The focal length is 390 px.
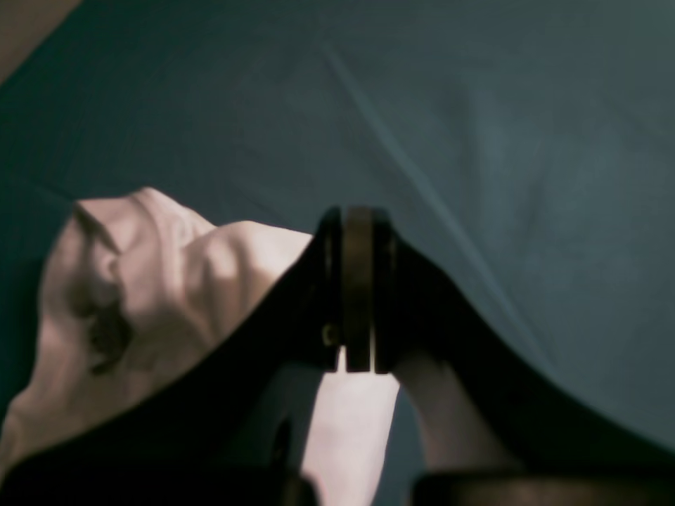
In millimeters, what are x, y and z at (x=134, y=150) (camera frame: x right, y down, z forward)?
(-180, -91, 357)

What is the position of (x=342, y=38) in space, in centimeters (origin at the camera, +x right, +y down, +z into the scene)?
(0.5, -19.4, 34.9)

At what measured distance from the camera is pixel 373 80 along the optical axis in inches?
12.61

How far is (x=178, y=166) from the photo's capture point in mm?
337

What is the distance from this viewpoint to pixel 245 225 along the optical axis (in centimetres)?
16.5

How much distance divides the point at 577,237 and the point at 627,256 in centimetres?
2.9

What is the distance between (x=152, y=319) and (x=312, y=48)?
11.38 inches

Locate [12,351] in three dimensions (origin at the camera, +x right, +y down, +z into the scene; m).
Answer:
(-0.244, 0.074, 0.305)

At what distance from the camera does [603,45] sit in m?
0.27

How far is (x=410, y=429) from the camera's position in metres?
0.21

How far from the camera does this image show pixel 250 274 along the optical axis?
154 mm

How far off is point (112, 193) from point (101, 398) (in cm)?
17.8

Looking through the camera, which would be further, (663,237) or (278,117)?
(278,117)

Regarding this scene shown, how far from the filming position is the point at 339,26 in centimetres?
35.5

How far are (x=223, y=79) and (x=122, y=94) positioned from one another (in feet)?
0.35

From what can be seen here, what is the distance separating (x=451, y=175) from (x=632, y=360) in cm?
15.5

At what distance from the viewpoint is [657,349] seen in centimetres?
19.5

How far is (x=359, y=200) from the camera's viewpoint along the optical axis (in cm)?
28.1

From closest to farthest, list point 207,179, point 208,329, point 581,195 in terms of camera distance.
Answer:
point 208,329 < point 581,195 < point 207,179

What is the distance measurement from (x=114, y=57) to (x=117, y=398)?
356 millimetres

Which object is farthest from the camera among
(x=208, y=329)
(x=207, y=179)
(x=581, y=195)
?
(x=207, y=179)

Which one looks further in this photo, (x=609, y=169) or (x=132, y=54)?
(x=132, y=54)

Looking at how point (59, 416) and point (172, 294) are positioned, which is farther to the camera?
point (59, 416)
